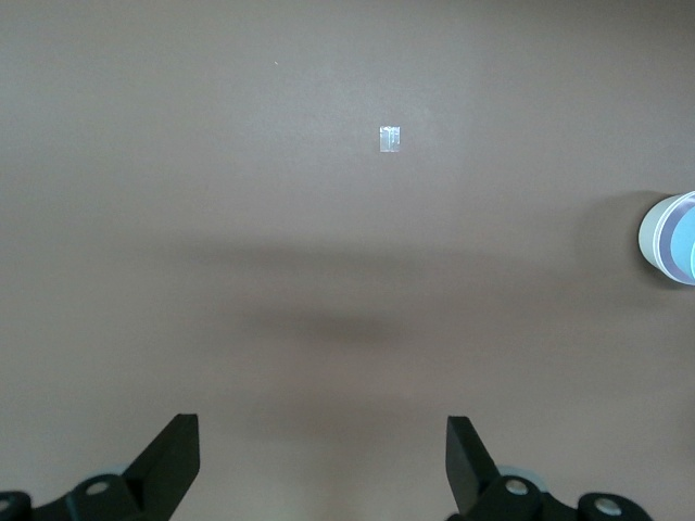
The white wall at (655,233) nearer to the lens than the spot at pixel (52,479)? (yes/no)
Yes
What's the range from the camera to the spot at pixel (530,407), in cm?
60.0 centimetres
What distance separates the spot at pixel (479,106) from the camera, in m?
0.510 metres
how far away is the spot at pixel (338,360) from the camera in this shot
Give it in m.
0.580 metres
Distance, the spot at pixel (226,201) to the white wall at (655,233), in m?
0.533 metres
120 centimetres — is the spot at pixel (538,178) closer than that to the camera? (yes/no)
Yes
